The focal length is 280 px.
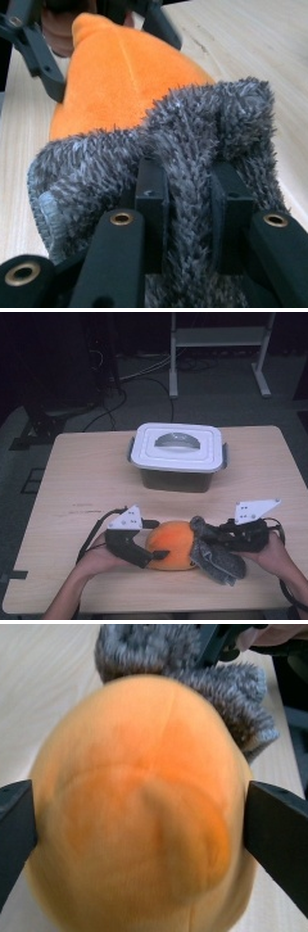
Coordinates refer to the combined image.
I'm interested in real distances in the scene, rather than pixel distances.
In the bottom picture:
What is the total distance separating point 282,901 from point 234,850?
118mm

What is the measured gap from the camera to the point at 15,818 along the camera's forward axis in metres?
0.077

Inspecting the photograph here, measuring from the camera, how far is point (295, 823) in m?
0.082

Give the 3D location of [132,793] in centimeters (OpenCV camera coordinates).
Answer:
(-0.7, 0.5, 8.5)

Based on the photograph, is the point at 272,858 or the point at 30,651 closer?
the point at 272,858

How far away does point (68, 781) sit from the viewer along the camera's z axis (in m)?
0.090

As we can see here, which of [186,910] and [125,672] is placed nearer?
[186,910]

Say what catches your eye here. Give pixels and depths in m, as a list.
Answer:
- orange plush toy [140,804]: 0.085 m

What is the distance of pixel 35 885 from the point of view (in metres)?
0.099

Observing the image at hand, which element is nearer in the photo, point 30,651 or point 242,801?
point 242,801

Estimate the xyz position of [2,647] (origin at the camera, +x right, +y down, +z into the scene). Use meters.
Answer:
(-0.203, -0.175, 0.346)

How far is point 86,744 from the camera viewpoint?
91 millimetres

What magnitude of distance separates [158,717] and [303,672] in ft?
0.986

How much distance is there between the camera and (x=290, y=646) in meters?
0.273

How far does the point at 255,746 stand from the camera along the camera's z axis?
0.137 meters

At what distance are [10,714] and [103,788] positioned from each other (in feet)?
0.744

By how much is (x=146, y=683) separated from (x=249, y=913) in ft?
0.491

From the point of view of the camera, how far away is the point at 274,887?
19.4 cm
